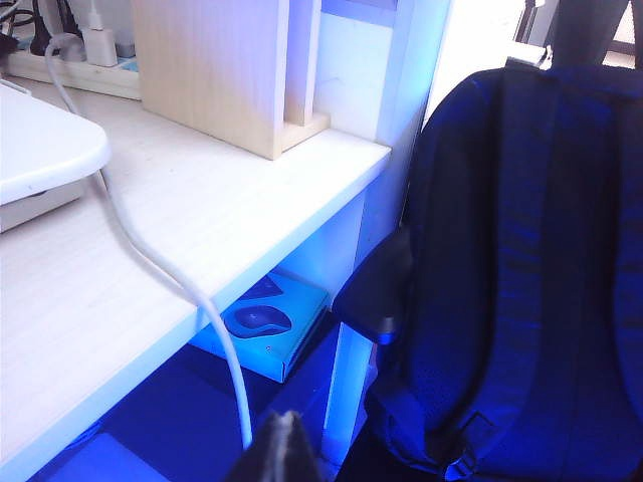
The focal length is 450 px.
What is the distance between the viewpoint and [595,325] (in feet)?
1.596

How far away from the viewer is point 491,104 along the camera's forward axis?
1.575 ft

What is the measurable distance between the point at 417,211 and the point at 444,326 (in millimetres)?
126

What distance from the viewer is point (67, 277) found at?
315 millimetres

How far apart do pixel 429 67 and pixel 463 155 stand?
4.16 inches

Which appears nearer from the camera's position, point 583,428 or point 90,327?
point 90,327

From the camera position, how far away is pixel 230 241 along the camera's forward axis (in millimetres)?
376

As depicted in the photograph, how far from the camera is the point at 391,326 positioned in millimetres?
449

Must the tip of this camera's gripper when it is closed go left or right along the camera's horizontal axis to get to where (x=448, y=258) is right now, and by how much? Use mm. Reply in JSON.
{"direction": "right", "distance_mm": 131}

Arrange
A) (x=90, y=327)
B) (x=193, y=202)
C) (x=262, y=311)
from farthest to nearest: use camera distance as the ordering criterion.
(x=262, y=311)
(x=193, y=202)
(x=90, y=327)

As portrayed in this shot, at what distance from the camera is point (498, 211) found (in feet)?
1.531

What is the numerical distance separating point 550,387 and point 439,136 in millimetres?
287

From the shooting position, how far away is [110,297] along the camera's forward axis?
307mm

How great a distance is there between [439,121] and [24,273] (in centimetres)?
40.5

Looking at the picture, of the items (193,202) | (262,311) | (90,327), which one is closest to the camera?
(90,327)

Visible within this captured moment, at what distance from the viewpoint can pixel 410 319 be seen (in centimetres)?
46.1

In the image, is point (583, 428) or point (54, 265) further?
point (583, 428)

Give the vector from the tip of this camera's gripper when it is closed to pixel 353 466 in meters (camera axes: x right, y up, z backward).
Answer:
(0.035, -0.210, -0.410)

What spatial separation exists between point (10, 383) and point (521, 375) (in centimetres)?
42.7

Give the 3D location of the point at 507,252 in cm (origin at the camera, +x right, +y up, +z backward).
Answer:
(18.1, -1.1, -46.6)

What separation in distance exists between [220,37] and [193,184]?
16.0 centimetres

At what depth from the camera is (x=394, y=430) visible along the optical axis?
482 mm

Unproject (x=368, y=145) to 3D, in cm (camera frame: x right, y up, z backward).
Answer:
(4.7, 11.9, -55.8)

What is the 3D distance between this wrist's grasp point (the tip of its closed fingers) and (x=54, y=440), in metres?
0.205

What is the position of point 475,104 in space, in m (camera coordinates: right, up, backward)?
(0.154, 0.145, -0.485)

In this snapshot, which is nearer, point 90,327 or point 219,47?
point 90,327

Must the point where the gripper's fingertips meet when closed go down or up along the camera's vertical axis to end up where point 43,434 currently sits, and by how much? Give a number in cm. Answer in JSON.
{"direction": "down", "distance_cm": 5.9}
